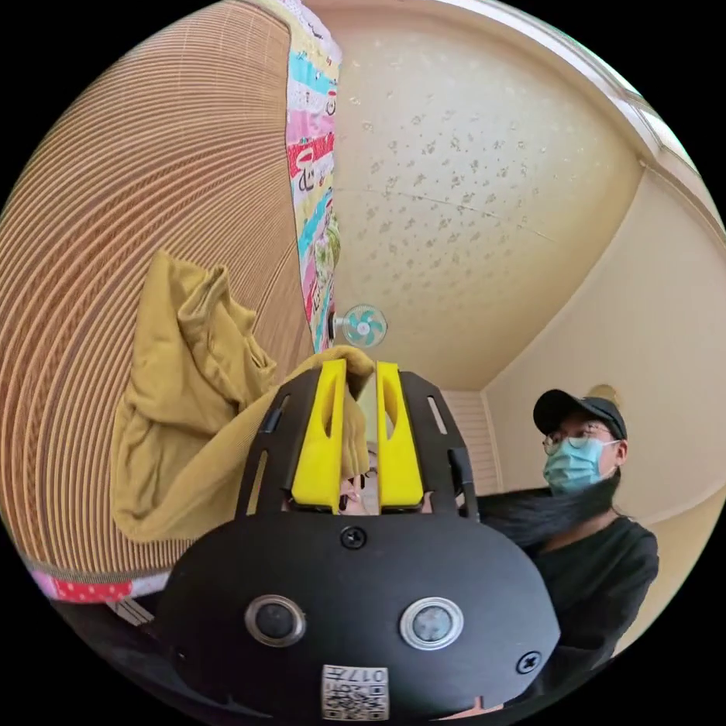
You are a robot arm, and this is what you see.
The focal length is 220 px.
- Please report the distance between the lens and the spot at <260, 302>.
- around 55.8 centimetres
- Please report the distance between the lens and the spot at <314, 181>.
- around 85.8 centimetres
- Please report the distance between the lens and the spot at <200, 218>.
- around 26.7 centimetres
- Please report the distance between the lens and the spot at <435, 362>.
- around 304.9 centimetres
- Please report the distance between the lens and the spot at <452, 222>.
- around 142.2 centimetres
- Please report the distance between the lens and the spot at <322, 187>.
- around 100.4 centimetres
